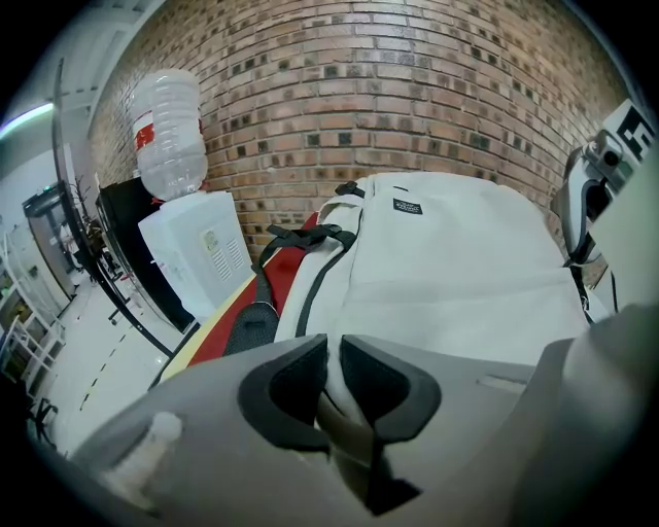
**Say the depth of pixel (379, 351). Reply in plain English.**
The camera is 80 millimeters from pixel (379, 351).

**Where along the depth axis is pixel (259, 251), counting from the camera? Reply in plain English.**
Depth: 827 millimeters.

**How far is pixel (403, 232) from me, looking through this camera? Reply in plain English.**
Its depth is about 181 millimeters.

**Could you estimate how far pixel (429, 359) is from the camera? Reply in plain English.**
Somewhere near 61 millimeters.

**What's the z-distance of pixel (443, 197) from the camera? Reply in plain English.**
Somewhere near 231 millimeters.

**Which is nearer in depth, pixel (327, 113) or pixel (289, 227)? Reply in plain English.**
Closer: pixel (327, 113)

